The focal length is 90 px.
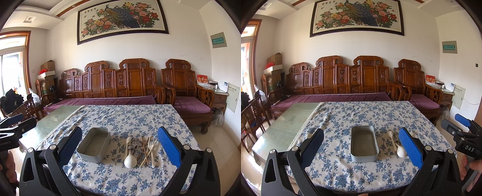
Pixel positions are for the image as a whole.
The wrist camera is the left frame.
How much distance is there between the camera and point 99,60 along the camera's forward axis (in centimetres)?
161.4

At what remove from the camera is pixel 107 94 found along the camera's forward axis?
1653 mm

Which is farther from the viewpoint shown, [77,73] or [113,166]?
[77,73]

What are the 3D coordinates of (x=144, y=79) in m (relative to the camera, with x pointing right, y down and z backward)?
(0.406, -0.373, -1.478)

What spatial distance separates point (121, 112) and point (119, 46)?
4.142 ft

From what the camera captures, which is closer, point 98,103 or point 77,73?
point 98,103

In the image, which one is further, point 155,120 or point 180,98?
point 180,98

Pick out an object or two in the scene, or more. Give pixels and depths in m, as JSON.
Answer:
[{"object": "metal tin", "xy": [94, 145], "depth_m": 0.453}]

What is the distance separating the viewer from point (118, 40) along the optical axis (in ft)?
4.648

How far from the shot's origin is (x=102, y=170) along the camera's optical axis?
30.6 centimetres

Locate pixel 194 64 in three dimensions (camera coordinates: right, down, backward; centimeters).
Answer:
(140.5, -70.2, -122.4)

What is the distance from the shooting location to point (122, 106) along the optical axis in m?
0.939

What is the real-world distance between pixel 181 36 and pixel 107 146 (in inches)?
78.33

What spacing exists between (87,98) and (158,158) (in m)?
1.658

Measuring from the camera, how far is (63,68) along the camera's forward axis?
181.6 cm

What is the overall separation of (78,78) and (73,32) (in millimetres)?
1146

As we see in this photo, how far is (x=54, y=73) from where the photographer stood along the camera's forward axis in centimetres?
180.2

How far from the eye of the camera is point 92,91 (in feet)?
5.616
